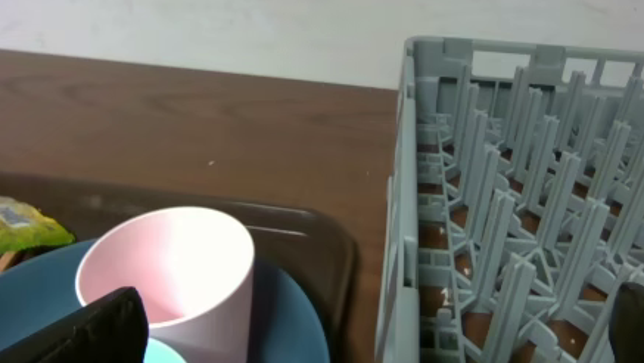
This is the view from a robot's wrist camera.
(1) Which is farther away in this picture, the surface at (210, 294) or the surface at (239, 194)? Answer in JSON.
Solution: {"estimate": "surface at (239, 194)"}
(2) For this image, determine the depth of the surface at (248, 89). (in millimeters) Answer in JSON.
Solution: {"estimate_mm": 600}
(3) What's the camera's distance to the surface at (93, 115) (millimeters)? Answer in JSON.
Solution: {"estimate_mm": 538}
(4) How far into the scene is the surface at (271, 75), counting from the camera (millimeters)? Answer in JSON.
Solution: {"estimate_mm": 630}
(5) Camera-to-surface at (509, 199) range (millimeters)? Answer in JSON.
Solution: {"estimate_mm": 259}
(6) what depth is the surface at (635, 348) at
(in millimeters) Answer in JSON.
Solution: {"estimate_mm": 85}
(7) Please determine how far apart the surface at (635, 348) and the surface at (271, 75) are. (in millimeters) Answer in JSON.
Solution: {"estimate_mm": 585}
